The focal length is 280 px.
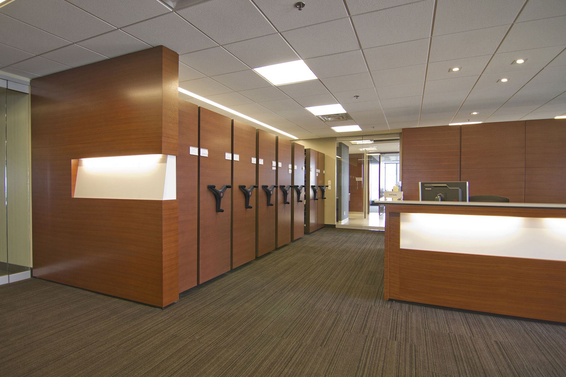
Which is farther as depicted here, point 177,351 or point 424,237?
point 424,237

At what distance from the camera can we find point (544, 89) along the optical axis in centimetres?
420

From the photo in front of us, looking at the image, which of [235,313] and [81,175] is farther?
[81,175]

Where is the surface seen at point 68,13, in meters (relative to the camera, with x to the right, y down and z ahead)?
(-1.84, -1.49, 2.35)

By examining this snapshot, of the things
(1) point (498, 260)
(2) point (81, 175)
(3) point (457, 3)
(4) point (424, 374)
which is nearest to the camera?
(4) point (424, 374)

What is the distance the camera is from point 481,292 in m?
2.74

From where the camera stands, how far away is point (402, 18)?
244 centimetres

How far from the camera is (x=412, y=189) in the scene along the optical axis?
649 centimetres

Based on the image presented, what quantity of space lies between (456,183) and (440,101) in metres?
1.99

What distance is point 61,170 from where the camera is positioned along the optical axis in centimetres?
349

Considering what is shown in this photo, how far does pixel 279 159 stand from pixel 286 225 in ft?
4.59

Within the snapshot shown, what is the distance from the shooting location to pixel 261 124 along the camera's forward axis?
6.86 meters

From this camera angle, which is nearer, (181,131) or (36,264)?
(181,131)

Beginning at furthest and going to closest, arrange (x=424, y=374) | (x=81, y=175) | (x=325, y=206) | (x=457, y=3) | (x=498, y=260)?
(x=325, y=206), (x=81, y=175), (x=498, y=260), (x=457, y=3), (x=424, y=374)

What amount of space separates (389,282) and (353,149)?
20.9 ft

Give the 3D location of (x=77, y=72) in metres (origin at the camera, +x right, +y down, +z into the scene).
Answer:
(-2.50, -1.41, 3.35)

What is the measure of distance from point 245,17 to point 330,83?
1.88 metres

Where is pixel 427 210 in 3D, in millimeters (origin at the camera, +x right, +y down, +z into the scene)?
(1527, 235, 2930)

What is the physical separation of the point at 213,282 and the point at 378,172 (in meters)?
6.71

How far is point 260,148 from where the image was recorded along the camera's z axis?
184 inches

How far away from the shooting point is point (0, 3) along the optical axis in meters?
2.24

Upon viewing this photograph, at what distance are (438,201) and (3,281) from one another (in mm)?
5312

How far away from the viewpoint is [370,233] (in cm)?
758
